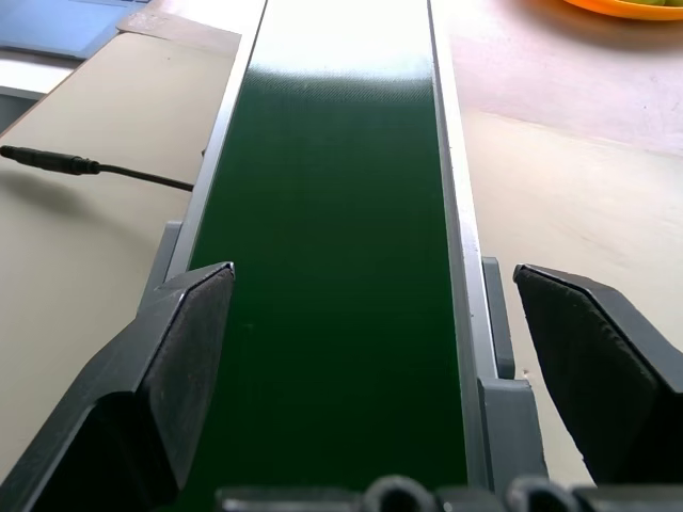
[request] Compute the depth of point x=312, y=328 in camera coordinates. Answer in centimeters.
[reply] Maybe 12.2 centimeters.
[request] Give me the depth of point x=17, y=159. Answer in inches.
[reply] That's 9.5 inches.
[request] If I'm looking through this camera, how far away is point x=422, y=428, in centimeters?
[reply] The camera is 11.0 centimeters from point x=422, y=428.
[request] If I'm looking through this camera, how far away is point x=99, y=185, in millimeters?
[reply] 234 millimeters.
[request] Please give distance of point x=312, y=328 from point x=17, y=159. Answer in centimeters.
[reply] Close to 22.9 centimeters.
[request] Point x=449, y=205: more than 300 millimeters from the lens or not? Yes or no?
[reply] no
